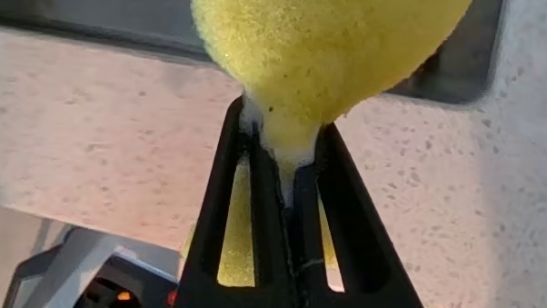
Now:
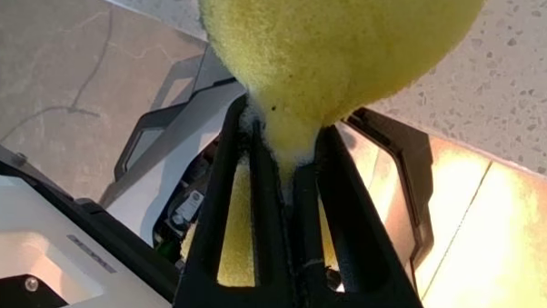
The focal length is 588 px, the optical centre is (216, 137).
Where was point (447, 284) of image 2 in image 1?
out of view
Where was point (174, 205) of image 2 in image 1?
out of view
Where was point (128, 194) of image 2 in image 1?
out of view
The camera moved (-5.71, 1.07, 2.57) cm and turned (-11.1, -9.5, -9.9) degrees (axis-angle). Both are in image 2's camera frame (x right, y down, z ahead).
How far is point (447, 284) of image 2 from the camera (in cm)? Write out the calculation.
Same point in image 1: out of view, so can't triangulate
Depth by eye ~ 119.8 cm
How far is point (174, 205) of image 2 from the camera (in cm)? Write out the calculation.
Same point in image 1: out of view, so can't triangulate
Depth by eye ~ 111.5 cm
